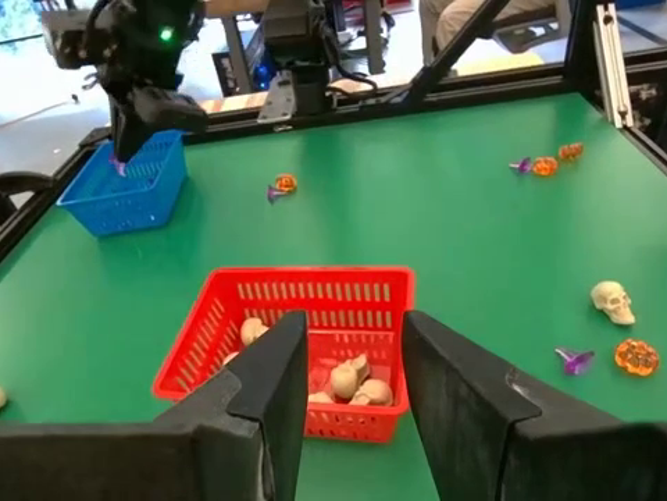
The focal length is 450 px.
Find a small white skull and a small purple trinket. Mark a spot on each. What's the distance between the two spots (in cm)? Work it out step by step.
Small white skull: at (612, 301), depth: about 31.8 cm
Small purple trinket: at (578, 359), depth: about 29.8 cm
Difference in the image plane: about 5.1 cm
Depth difference = 31.8 - 29.8 = 2.0 cm
Total distance = sqrt(difference in the image plane^2 + depth difference^2) = sqrt(5.1^2 + 2.0^2) = 5.5 cm
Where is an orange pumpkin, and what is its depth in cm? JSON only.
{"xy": [637, 359], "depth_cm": 28.7}
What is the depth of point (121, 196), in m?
0.481
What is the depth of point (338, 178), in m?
0.535
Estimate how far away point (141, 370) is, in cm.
35.4
